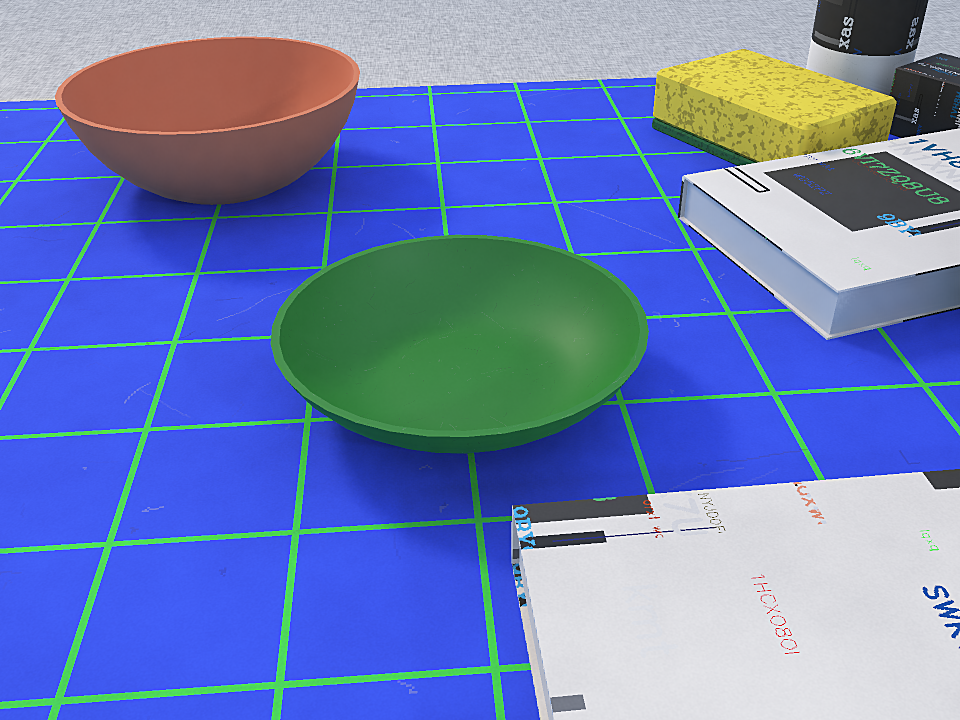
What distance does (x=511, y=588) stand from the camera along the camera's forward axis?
283 millimetres

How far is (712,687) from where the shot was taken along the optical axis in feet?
0.743

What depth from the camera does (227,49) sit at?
0.558m

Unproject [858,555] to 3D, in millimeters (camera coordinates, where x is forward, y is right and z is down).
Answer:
(261, 101, 52)

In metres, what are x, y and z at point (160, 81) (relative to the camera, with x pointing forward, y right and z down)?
(0.548, -0.179, -0.156)

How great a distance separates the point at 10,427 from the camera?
1.144 ft

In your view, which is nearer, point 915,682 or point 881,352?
point 915,682

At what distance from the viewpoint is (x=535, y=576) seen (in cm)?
25.6

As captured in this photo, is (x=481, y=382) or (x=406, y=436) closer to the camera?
(x=406, y=436)

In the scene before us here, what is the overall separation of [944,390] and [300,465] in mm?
235

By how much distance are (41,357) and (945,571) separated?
0.326 metres

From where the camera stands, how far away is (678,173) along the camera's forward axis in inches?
20.69

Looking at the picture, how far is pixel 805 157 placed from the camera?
1.589ft

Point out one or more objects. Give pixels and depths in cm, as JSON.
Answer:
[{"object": "sponge", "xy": [765, 108], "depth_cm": 50.7}]

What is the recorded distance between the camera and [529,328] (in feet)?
1.272

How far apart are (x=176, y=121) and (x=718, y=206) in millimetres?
305

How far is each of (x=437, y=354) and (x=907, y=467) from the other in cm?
17.1
